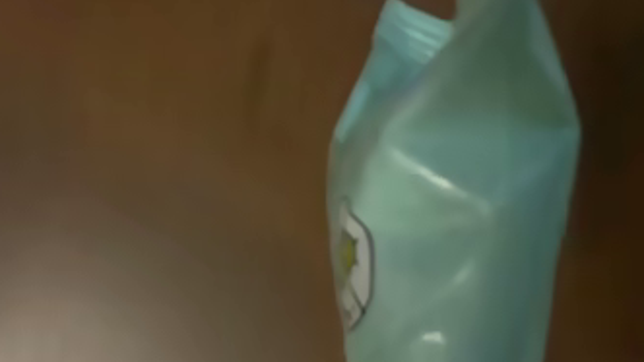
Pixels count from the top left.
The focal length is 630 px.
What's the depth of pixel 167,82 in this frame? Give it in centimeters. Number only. 40
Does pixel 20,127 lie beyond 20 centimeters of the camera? Yes.
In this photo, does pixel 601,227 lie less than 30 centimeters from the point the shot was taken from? No.
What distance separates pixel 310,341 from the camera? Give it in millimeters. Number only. 387
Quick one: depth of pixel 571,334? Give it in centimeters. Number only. 39
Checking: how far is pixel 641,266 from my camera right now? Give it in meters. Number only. 0.40
